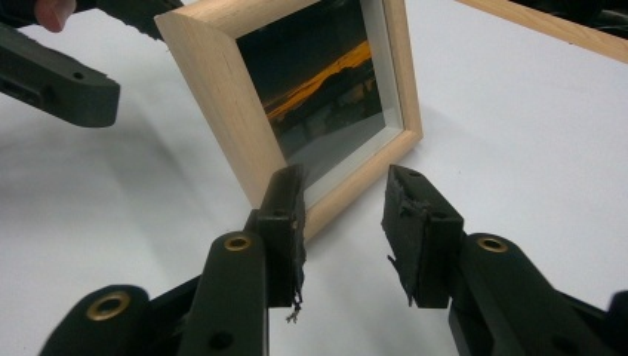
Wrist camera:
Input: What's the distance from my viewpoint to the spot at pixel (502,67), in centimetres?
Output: ~28.8 cm
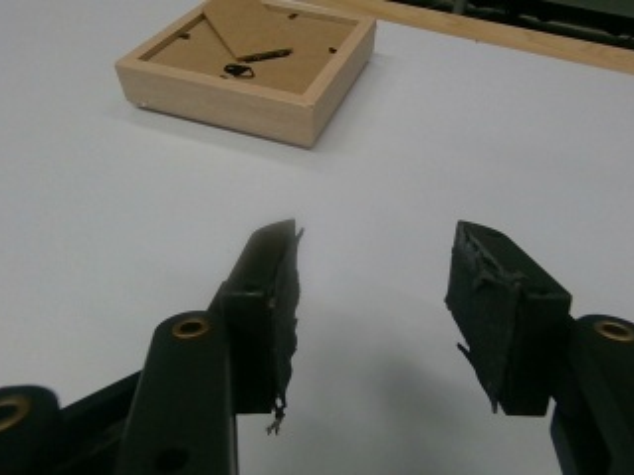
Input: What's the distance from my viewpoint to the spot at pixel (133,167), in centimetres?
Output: ~23.1 cm
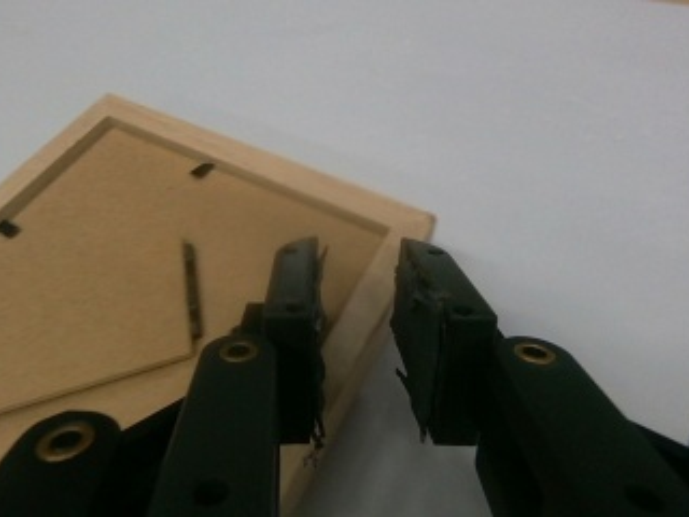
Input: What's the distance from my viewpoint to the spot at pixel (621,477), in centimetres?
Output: ~5.1 cm
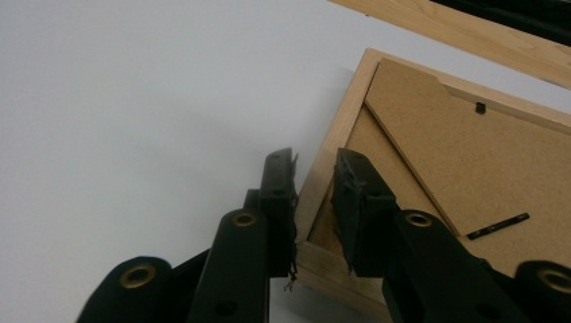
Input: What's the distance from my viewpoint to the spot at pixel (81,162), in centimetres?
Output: ~14.3 cm
